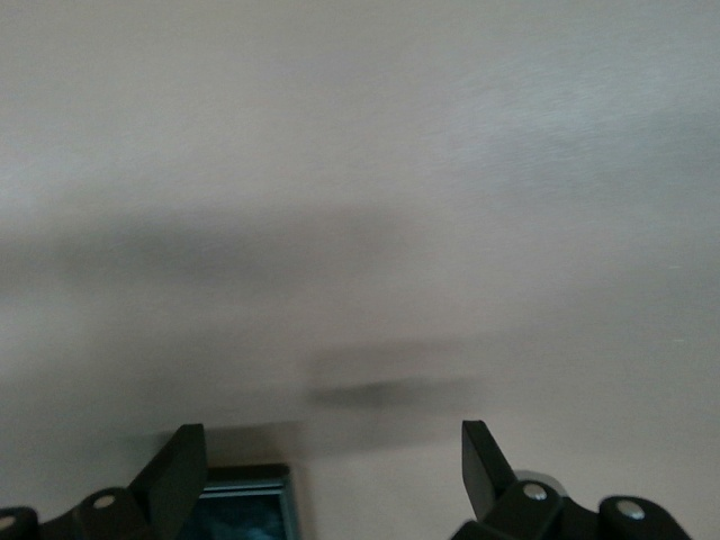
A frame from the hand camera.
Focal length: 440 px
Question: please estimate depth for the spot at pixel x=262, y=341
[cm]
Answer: 19.4 cm

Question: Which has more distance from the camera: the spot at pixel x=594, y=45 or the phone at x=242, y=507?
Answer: the phone at x=242, y=507

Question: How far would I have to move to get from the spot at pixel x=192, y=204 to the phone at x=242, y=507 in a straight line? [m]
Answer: 0.138 m

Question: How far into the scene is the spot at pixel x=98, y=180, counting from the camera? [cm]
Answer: 18.5 cm

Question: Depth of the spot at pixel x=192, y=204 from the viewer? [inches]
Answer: 7.3 in

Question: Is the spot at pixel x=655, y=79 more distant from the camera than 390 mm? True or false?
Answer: false

